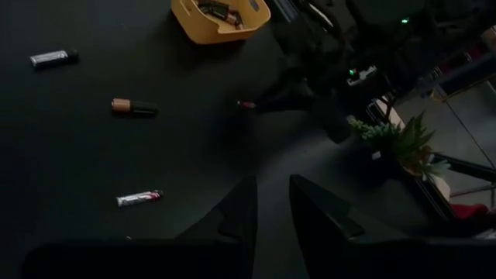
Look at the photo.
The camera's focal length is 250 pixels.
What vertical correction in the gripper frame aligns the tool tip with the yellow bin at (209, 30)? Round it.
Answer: up 3 in
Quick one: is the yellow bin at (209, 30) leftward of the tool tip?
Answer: yes
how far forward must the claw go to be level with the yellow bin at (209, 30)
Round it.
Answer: 12 in
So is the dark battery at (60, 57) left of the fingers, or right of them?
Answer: left
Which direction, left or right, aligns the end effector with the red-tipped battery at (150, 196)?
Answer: left
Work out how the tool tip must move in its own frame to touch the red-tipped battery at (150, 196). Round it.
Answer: left 4 in, down 3 in, forward 5 in
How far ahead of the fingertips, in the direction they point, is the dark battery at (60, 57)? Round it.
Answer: 7 in
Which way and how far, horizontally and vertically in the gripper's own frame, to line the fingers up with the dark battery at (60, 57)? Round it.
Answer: left 8 in, up 2 in
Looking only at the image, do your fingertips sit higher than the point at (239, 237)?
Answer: yes
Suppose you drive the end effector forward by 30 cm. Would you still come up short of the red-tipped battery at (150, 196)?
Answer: no
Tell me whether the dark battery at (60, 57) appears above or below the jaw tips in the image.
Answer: above
